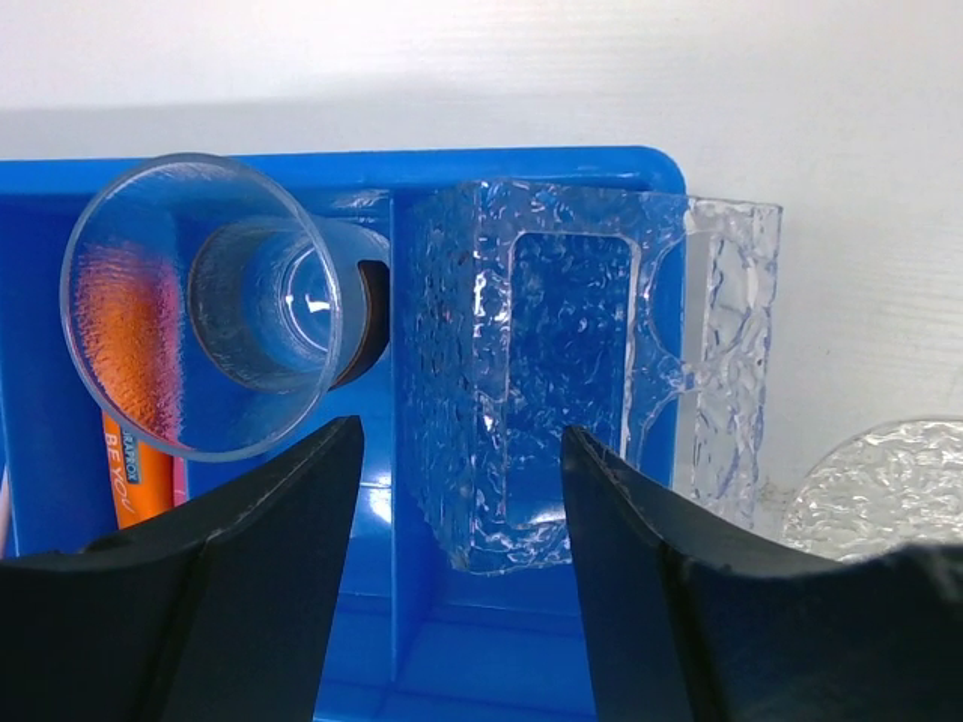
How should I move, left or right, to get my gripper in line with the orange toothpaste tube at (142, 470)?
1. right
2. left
2.

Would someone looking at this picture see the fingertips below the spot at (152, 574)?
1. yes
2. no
2.

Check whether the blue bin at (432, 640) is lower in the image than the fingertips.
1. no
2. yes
2.

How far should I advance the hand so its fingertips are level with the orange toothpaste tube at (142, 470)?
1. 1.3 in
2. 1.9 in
2.

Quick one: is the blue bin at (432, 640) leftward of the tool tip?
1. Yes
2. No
1.

